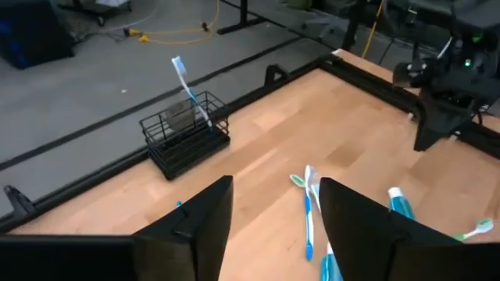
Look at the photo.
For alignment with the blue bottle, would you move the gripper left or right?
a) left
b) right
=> b
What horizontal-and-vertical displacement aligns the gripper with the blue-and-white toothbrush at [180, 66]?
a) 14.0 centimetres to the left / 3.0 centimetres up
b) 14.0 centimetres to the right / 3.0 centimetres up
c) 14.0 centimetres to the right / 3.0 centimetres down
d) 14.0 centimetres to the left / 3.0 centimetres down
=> a
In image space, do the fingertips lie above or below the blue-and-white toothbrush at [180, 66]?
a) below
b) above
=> a
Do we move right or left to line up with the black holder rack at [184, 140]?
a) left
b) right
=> a
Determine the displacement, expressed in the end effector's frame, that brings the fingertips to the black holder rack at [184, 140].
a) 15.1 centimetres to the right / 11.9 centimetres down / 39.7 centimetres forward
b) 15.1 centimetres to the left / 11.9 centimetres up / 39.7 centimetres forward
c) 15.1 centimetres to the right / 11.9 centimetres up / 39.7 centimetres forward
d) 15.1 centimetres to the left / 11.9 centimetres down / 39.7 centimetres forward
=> d
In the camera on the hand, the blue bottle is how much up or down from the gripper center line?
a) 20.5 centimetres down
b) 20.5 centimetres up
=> a
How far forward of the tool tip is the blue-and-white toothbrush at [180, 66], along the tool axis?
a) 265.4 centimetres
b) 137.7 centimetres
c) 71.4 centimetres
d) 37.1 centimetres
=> d
